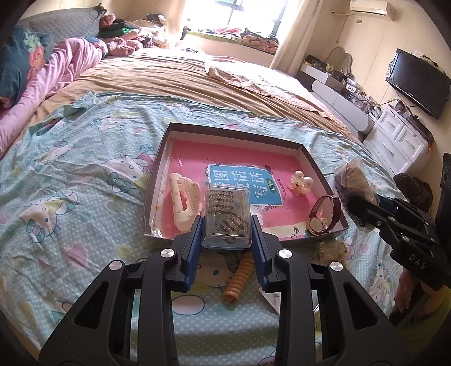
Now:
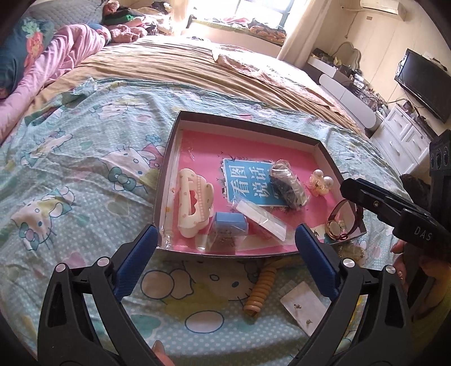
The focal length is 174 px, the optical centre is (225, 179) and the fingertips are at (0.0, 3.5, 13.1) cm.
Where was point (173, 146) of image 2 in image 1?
[163, 154]
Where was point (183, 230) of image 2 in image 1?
[178, 224]
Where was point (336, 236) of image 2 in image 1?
[317, 232]
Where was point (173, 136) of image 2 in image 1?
[163, 146]
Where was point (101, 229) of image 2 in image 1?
[100, 224]
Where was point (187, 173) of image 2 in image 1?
[176, 177]
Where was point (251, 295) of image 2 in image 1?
[230, 282]
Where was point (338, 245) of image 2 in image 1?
[318, 240]
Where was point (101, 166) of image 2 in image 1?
[101, 172]
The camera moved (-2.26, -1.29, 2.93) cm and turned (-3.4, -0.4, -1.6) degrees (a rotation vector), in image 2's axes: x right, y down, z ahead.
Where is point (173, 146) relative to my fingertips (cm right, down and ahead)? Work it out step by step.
Same point in image 1: (163, 154)
Lens distortion: small
With the camera's turn undone = (163, 154) rotated by (3.4, 0.4, 1.6) degrees = (165, 142)
Shift in x = 165 - 173 = -8 px, too small to triangulate
Depth by eye: about 23.6 cm
Right of the camera: about -7.4 cm
Down from the camera: about -4.7 cm
Offset = (right, down, depth) - fingertips = (-7.4, -4.7, 23.6) - (0.0, 3.5, 13.1) = (-7.4, -8.2, 10.5) cm
Between the fingers? no
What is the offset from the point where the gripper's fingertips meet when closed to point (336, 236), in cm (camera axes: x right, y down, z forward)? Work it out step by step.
Same point in image 1: (317, 232)
Lens distortion: too large to triangulate
Depth by eye: about 21.8 cm
Right of the camera: about 17.1 cm
Down from the camera: about 8.9 cm
Offset = (right, down, depth) - fingertips = (17.1, 8.9, 21.8) - (0.0, 3.5, 13.1) = (17.1, 5.4, 8.7) cm
Between the fingers? no
